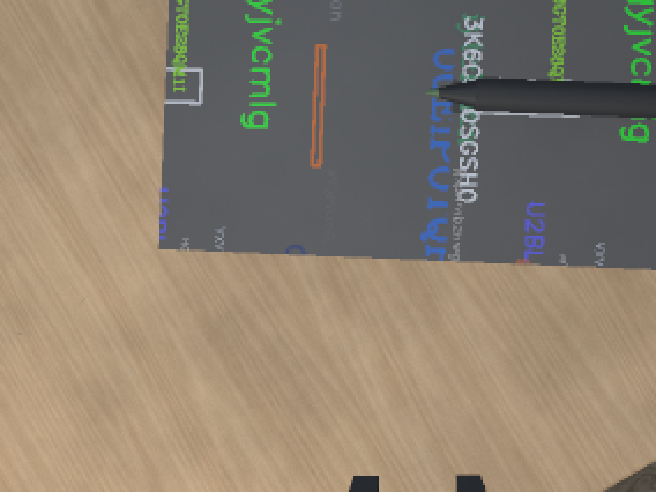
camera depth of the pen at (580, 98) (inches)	7.4
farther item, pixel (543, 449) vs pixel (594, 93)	pixel (543, 449)
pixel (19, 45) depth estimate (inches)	9.9
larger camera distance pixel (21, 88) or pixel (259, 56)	pixel (21, 88)
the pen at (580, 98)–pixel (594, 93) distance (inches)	0.2
